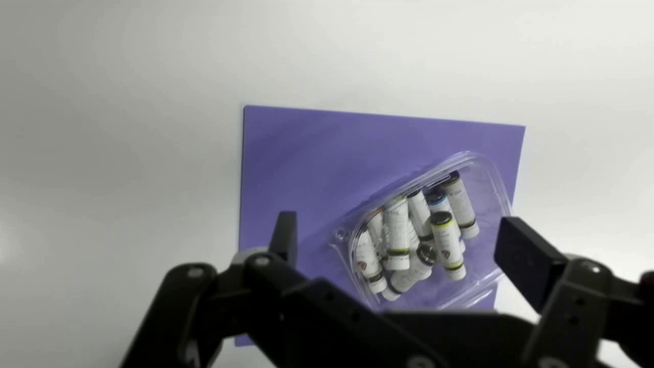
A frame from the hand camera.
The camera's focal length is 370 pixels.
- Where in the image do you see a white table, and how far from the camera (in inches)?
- (127, 133), 13.4 inches
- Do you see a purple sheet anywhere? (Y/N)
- Y
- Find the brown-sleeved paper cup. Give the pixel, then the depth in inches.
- I can't answer that: there isn't a brown-sleeved paper cup in the photo.
